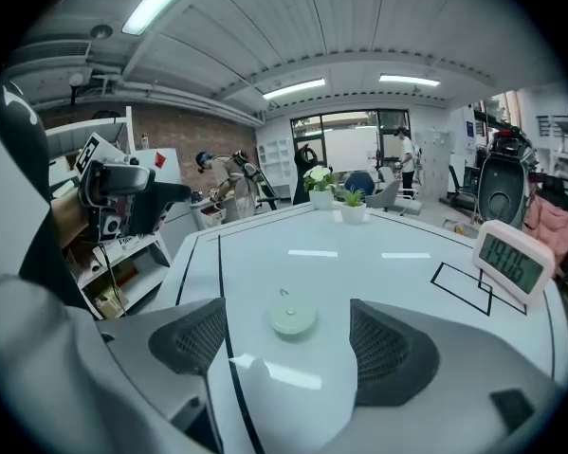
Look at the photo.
### 0.2 m — is the tape measure seen at x=293, y=319 closer than that to the camera?
[A] No [B] Yes
[B]

### 0.08 m — is the spot at x=258, y=322 closer than that to the camera?
[A] Yes [B] No
[B]

### 0.3 m — is the spot at x=391, y=214 closer than that to the camera?
[A] No [B] Yes
[A]

### 2.7 m — is the spot at x=177, y=179 closer than that to the camera?
[A] Yes [B] No
[A]

### 0.19 m — is the spot at x=189, y=255 closer than that to the camera?
[A] Yes [B] No
[B]

